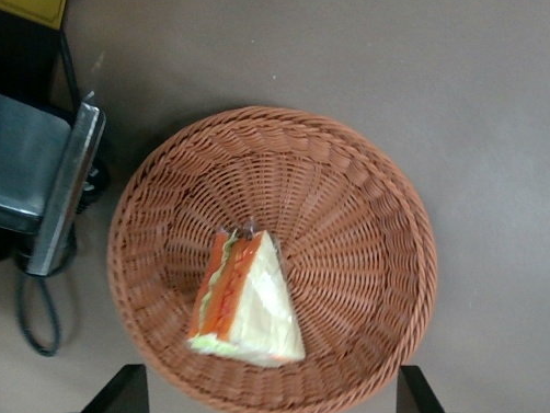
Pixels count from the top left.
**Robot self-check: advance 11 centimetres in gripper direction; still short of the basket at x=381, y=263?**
Yes

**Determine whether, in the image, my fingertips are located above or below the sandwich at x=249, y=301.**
Below

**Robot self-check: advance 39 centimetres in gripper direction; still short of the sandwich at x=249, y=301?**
No

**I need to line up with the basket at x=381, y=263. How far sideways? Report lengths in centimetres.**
Right: 8.5 centimetres

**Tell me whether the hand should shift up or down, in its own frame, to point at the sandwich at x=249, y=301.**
Down

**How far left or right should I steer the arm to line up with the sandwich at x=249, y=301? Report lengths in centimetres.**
Left: 3.3 centimetres

